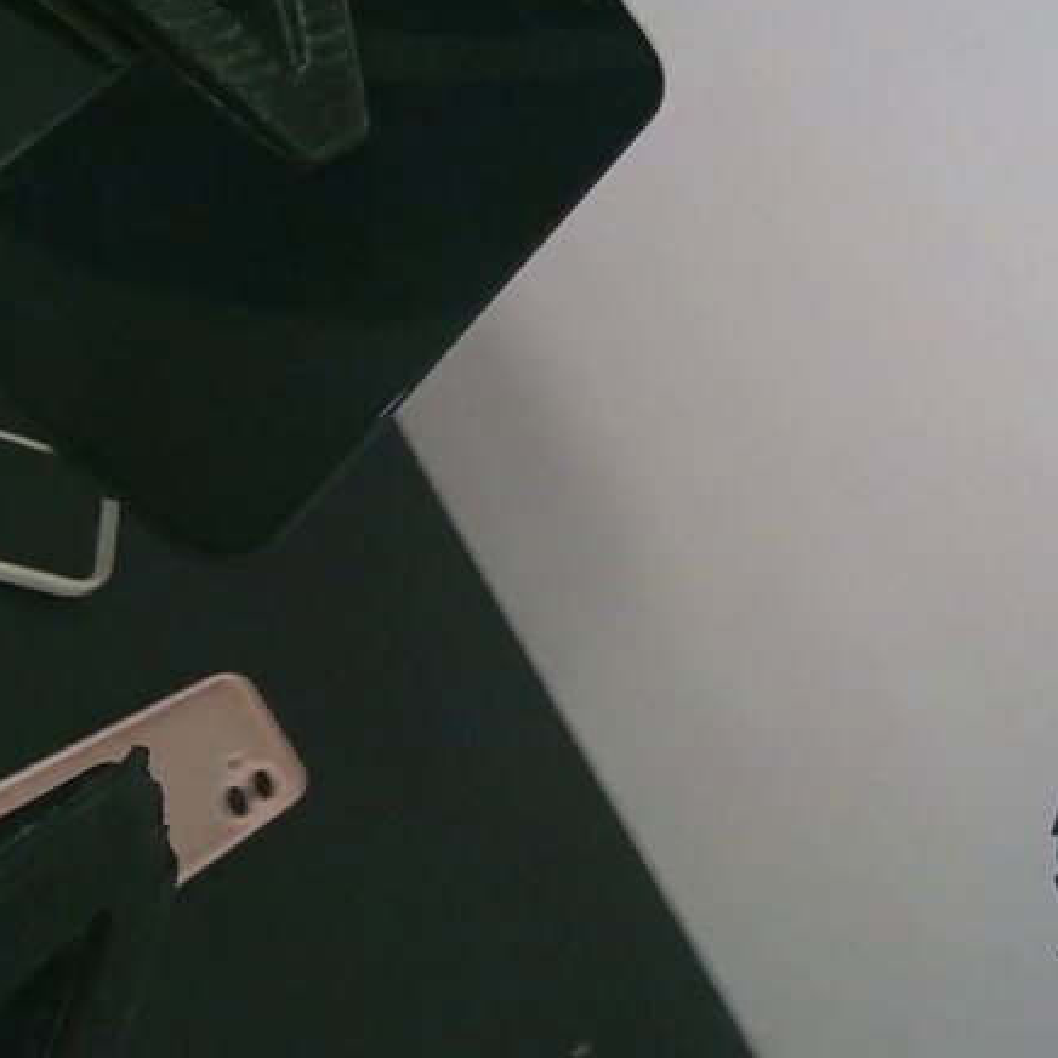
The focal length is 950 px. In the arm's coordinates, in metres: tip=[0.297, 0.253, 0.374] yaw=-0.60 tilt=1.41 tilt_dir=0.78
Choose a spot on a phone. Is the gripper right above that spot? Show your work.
Phone: pixel (226, 768)
Where the gripper would land: left of the image
Error right in the image ≈ 0.111 m
Error up in the image ≈ 0.209 m
Image right, in the arm's axes = (cos(yaw), sin(yaw)) = (cos(-0.60), sin(-0.60)) = (0.825, -0.565)
Image up, in the arm's axes = (-sin(yaw), cos(yaw)) = (0.565, 0.825)
Move = error right * image right + error up * image up = 0.111 * (0.825, -0.565) + 0.209 * (0.565, 0.825) = (0.210, 0.110) m
Goal = tip + move = (0.297, 0.253) + (0.210, 0.110) = (0.507, 0.363) m
Length of the move = sqrt(0.210^2 + 0.110^2) = 0.237 m
Lined up (within 0.02 m)? 0.237 >= 0.02, so no
